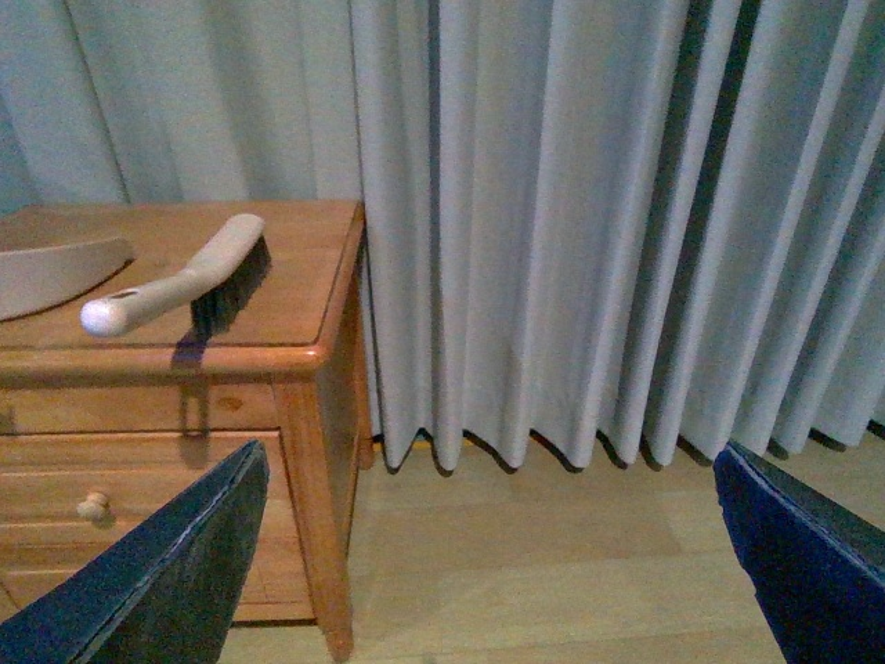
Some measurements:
Q1. Which one is the hand closer to, the cream glossy plastic handle at (120, 311) or the brush?
1. the cream glossy plastic handle 2. the brush
A1. 1.

